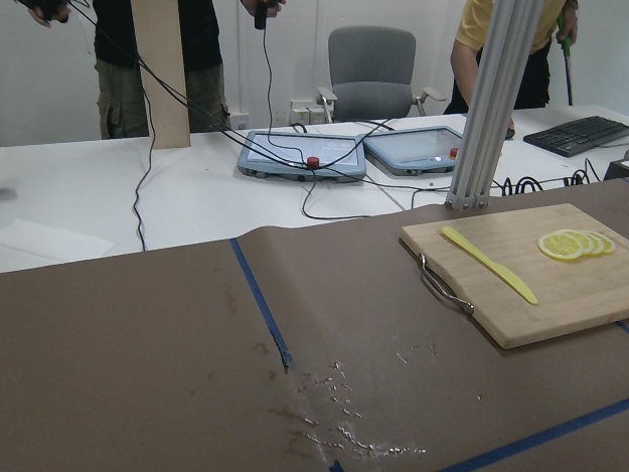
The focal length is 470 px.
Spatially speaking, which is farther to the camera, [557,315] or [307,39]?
[307,39]

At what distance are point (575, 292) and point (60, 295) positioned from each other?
620 millimetres

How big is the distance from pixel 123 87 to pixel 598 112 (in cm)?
163.3

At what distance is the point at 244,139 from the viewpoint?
4.050 ft

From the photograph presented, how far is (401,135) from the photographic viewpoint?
50.42 inches

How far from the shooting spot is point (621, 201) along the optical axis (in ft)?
2.79

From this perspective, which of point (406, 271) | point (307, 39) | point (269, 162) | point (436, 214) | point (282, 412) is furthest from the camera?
point (307, 39)

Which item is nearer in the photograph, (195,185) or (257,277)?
(257,277)

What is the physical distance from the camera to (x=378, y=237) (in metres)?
0.69

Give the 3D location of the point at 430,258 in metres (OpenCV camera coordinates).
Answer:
(0.155, 0.030, 0.625)

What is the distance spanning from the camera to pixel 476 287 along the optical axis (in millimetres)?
575

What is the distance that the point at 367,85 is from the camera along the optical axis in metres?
2.27

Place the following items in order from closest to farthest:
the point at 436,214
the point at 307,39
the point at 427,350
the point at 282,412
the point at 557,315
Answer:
the point at 282,412, the point at 427,350, the point at 557,315, the point at 436,214, the point at 307,39

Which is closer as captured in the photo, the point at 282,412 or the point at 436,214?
the point at 282,412

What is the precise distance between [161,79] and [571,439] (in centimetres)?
104.6

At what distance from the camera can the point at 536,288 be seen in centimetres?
58.3

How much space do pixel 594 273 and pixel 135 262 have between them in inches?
23.76

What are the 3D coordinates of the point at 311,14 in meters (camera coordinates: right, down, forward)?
(-0.016, -1.159, 2.453)

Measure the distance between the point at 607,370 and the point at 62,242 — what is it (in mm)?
819

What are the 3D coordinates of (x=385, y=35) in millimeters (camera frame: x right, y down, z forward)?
(336, -941, 2203)

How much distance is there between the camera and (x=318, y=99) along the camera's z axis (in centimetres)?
219.2

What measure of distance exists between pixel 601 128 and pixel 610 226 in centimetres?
89.9

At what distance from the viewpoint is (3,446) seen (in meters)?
0.38
